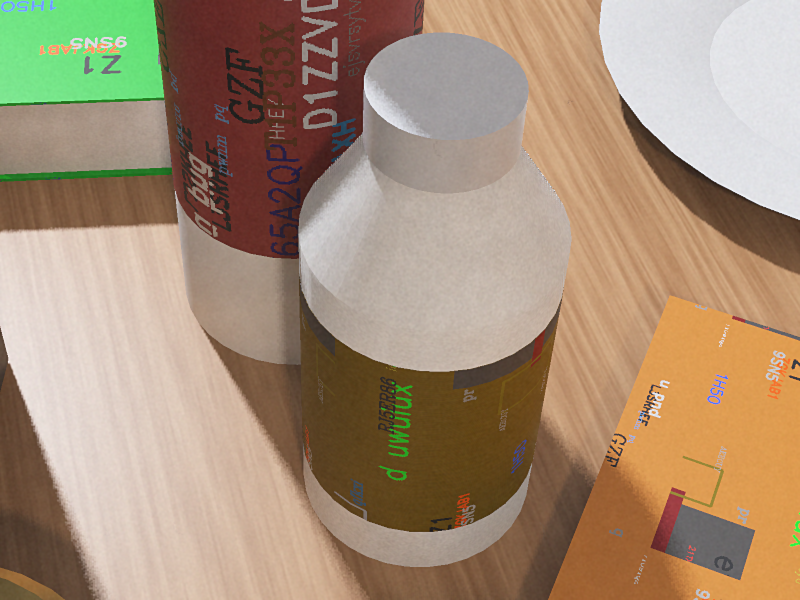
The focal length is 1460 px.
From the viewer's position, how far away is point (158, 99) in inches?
15.73

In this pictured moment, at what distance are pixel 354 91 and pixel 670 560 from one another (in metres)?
0.125

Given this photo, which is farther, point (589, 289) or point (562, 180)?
point (562, 180)

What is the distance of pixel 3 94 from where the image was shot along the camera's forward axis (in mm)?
398

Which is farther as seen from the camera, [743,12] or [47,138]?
[743,12]

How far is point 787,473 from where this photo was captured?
13.44 inches

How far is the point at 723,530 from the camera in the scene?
13.00 inches

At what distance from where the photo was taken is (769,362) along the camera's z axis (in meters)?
0.364

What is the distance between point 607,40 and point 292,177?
15.7cm

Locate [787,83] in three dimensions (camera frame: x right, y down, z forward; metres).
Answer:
(0.120, -0.067, 0.452)

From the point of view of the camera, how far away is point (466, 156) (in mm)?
258

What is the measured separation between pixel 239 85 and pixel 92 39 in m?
0.122

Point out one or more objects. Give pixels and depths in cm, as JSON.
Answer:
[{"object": "bottle", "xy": [429, 307], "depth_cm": 27.3}]

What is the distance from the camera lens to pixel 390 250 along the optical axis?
0.891 feet

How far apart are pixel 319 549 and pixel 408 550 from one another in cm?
2.2

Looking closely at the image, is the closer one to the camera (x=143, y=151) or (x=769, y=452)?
(x=769, y=452)

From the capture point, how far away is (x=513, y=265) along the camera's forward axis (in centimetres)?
27.5

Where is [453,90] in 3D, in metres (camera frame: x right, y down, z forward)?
(0.010, -0.038, 0.264)
